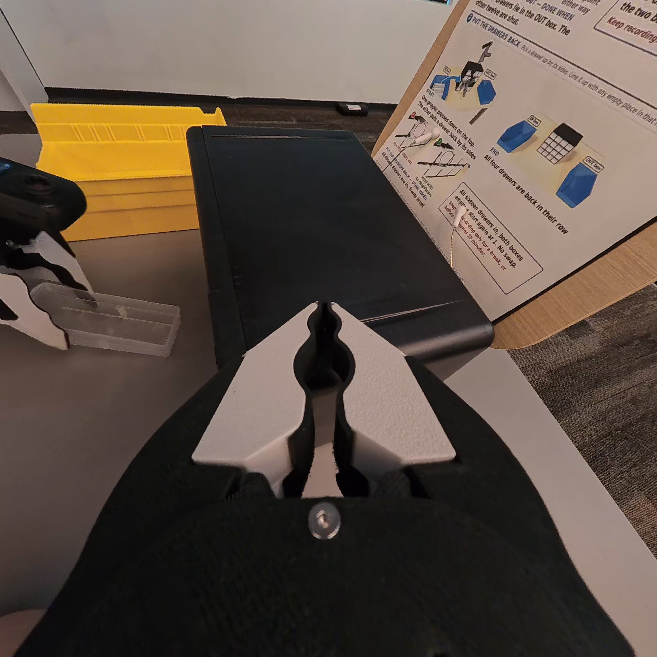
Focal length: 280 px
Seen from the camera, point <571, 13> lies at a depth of 0.2 metres.
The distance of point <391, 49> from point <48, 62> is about 2.6 metres.
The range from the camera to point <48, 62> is 1.9 metres.
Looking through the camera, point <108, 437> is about 0.3 metres away.
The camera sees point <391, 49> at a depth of 2.4 metres.
